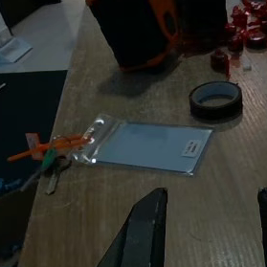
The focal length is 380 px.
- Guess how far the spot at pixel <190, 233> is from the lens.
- 23.5 centimeters
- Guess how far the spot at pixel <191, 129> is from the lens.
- 32.2 centimeters
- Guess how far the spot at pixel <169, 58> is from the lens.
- 44.3 centimeters
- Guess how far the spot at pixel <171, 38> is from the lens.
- 42.1 centimeters
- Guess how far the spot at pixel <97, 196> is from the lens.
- 28.3 centimeters
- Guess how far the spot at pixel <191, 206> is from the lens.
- 25.2 centimeters
